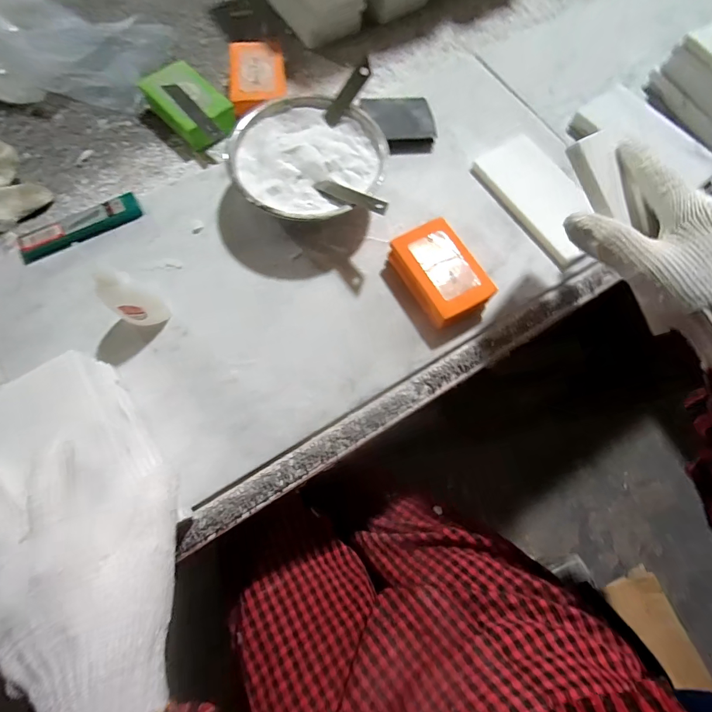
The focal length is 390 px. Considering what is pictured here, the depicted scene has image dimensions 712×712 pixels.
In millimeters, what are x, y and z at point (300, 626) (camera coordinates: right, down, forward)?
(-57, 276, 397)

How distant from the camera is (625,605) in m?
0.48

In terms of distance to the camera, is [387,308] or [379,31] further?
[379,31]

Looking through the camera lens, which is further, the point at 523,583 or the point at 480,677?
the point at 523,583

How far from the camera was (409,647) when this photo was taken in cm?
35.7

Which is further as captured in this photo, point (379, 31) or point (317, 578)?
point (379, 31)

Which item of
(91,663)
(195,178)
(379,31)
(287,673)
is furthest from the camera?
(379,31)

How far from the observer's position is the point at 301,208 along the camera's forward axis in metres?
0.36

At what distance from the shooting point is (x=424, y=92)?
0.47 metres

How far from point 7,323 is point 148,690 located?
32.9cm

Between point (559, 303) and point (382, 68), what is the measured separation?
14.49 inches

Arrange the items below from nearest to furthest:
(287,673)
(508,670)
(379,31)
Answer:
(508,670)
(287,673)
(379,31)

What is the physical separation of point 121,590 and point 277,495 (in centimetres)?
13.6

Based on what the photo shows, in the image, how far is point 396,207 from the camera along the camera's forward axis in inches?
16.12

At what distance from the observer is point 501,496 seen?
3.641 feet

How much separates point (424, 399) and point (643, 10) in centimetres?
64.3

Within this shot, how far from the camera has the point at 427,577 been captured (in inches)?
15.87

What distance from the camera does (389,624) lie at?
14.60 inches

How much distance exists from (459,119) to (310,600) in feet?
1.85

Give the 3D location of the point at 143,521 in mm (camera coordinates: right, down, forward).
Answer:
(-128, 100, 234)

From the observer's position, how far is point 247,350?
1.164ft

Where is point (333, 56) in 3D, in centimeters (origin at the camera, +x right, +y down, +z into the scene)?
(-2.9, -38.2, 49.6)

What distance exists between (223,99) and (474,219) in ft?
0.99
